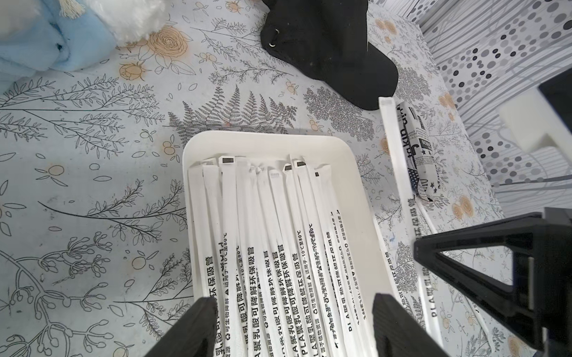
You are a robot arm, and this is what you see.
1. Which is more close to camera, point column 14, row 86 or point column 457, row 56?
a: point column 457, row 56 b: point column 14, row 86
b
2. Judging from the image, how far is point column 513, row 253 from point column 457, row 56?
a: 18.6 cm b: 34.6 cm c: 64.6 cm
c
3. Tell me if point column 109, row 42 is beyond 26 cm from the camera.
a: Yes b: No
b
4. Find the distance between point column 204, row 183 and the camera.
a: 21.7 cm b: 44.5 cm c: 91.3 cm
a
5. distance camera point column 513, row 253
a: 21.7 cm b: 13.5 cm
b
